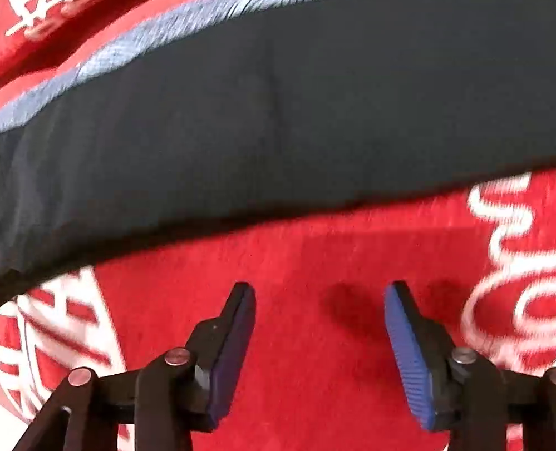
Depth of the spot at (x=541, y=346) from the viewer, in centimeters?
About 11.3 centimeters

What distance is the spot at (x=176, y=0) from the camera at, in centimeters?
About 24.9 centimeters

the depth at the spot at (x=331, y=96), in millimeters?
About 155 millimeters

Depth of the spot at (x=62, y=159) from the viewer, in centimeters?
About 23.3 centimeters

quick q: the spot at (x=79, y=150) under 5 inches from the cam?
No

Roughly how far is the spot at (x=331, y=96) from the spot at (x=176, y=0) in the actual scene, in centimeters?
About 20.5 centimeters

